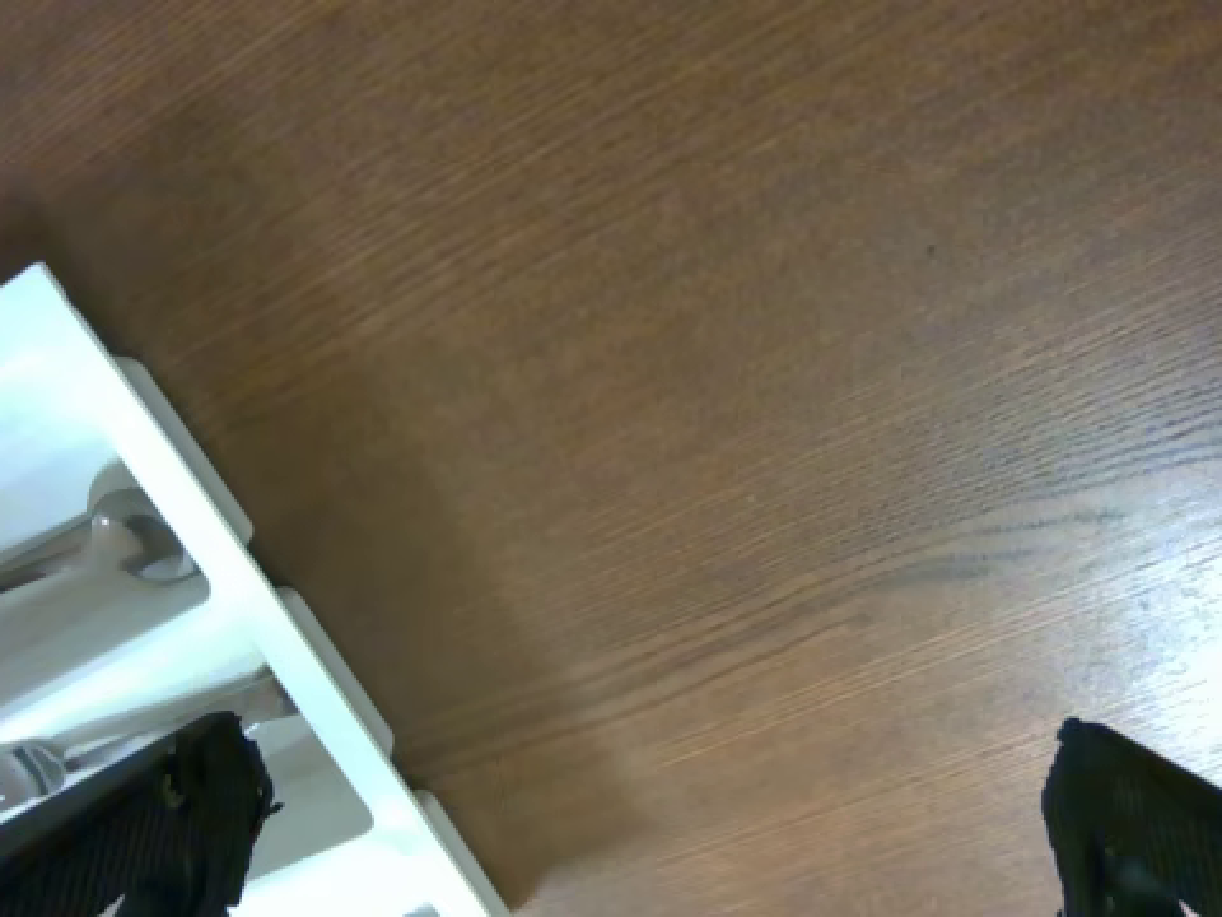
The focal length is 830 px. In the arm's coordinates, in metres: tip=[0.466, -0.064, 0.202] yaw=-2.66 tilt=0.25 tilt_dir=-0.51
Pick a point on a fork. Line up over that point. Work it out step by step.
Fork: pixel (26, 767)
Spot straight below the gripper: (732, 427)
Error right in the image ≈ -0.296 m
Error up in the image ≈ -0.152 m
Image right, in the arm's axes = (cos(yaw), sin(yaw)) = (cos(-2.66), sin(-2.66)) = (-0.886, -0.463)
Image up, in the arm's axes = (-sin(yaw), cos(yaw)) = (0.463, -0.886)
Move = error right × image right + error up × image up = -0.296 × (-0.886, -0.463) + (-0.152) × (0.463, -0.886) = (0.192, 0.272) m
New position = tip + move = (0.466, -0.064) + (0.192, 0.272) = (0.658, 0.208) m
Length of the move = √(0.192² + 0.272²) = 0.333 m
Already lined up (within 0.02 m)? 0.333 ≥ 0.02, so no
